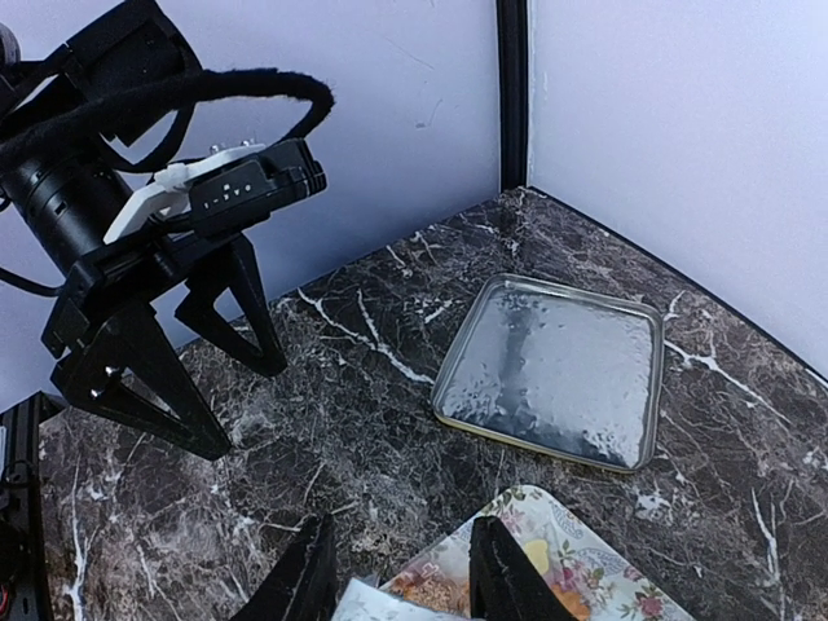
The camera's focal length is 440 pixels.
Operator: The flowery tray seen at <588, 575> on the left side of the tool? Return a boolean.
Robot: False
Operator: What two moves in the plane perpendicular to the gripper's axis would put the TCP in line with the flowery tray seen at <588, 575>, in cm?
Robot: right: 12.2 / down: 17.3
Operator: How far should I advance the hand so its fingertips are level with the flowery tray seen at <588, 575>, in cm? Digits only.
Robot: 8.0
